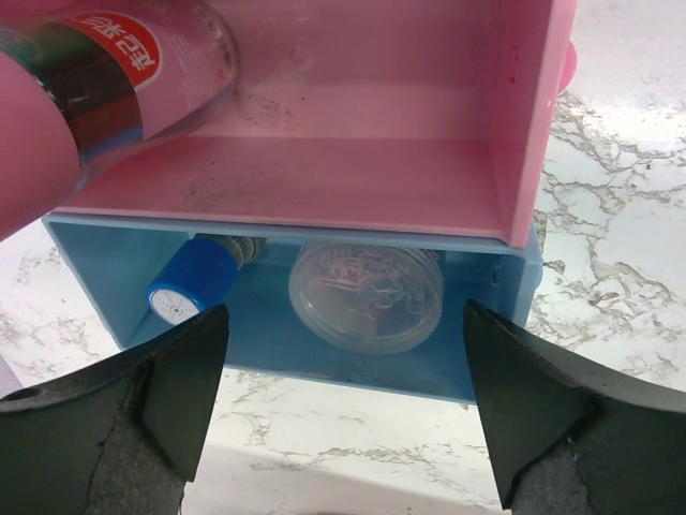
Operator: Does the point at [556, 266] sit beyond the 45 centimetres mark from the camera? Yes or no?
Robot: no
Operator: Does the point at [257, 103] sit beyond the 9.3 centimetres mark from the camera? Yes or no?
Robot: yes
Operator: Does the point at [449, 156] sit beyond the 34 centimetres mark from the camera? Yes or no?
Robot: no
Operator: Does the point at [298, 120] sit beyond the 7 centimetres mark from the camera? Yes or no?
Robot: yes
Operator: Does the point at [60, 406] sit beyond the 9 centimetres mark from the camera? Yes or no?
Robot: no
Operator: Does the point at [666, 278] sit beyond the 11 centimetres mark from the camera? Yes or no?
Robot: yes
